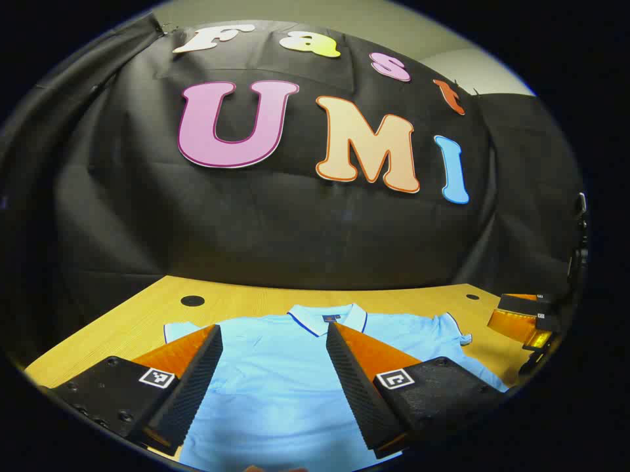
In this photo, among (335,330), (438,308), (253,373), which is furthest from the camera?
(438,308)

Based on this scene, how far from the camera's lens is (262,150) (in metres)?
0.450

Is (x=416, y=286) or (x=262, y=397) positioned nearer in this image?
(x=262, y=397)

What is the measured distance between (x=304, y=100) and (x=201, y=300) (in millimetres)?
608

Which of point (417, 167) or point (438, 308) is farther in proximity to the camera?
point (417, 167)

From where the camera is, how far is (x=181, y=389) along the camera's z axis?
50mm

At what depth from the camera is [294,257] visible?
50.9 cm

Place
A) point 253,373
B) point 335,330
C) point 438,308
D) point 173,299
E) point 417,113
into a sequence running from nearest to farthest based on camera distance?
point 335,330, point 253,373, point 173,299, point 438,308, point 417,113

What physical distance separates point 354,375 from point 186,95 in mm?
708

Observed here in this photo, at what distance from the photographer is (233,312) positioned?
1.153 ft

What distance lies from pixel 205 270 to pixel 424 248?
0.625 meters

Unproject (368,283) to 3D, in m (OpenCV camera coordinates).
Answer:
(0.153, 0.148, 0.563)

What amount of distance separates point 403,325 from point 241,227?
42.5 cm

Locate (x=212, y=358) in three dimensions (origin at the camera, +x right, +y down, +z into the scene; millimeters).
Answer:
(-58, 85, 94)

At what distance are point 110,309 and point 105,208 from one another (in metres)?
0.340

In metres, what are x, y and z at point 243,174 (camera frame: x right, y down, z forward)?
(-0.164, -0.166, 0.453)

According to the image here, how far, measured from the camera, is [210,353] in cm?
9.5

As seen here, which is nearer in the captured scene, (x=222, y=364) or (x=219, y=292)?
(x=222, y=364)

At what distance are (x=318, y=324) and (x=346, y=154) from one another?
44.3 cm

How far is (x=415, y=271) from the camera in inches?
23.28

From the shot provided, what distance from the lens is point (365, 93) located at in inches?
18.98

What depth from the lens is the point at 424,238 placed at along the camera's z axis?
22.70 inches

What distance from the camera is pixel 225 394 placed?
14.8 cm
